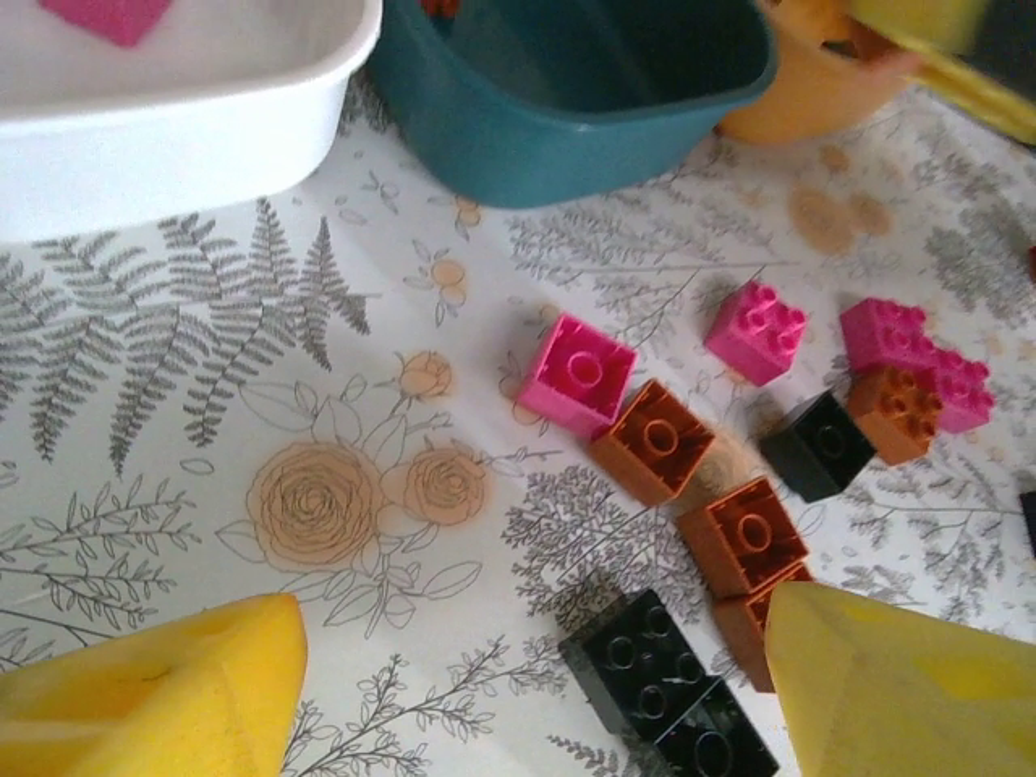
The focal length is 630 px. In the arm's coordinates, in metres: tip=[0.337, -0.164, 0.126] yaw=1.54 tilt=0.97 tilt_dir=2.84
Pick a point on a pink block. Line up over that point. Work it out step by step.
Pink block: pixel (580, 374)
Going straight down, the gripper lands at: (405, 663)
Gap right in the picture ≈ 0.052 m
Gap up in the picture ≈ 0.095 m
Picture right, in the arm's axes = (cos(yaw), sin(yaw)) = (cos(1.54), sin(1.54)) = (0.031, 1.000)
Picture up, in the arm's axes = (-sin(yaw), cos(yaw)) = (-1.000, 0.031)
Move = gap right × picture right + gap up × picture up = 0.052 × (0.031, 1.000) + 0.095 × (-1.000, 0.031) = (-0.093, 0.055) m
New position = tip + move = (0.337, -0.164) + (-0.093, 0.055) = (0.244, -0.109) m
Distance to move = √((-0.093)² + 0.055²) = 0.108 m
Lined up before the move (within 0.02 m)? 0.108 ≥ 0.02, so no
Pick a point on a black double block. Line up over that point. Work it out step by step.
Black double block: pixel (648, 662)
Going straight down, the gripper lands at: (405, 663)
Gap right in the picture ≈ 0.070 m
Gap up in the picture ≈ -0.001 m
Picture right, in the arm's axes = (cos(yaw), sin(yaw)) = (cos(1.54), sin(1.54)) = (0.031, 1.000)
Picture up, in the arm's axes = (-sin(yaw), cos(yaw)) = (-1.000, 0.031)
Move = gap right × picture right + gap up × picture up = 0.070 × (0.031, 1.000) + (-0.001) × (-1.000, 0.031) = (0.003, 0.070) m
New position = tip + move = (0.337, -0.164) + (0.003, 0.070) = (0.340, -0.094) m
Distance to move = √(0.003² + 0.070²) = 0.070 m
Lined up before the move (within 0.02 m)? 0.070 ≥ 0.02, so no
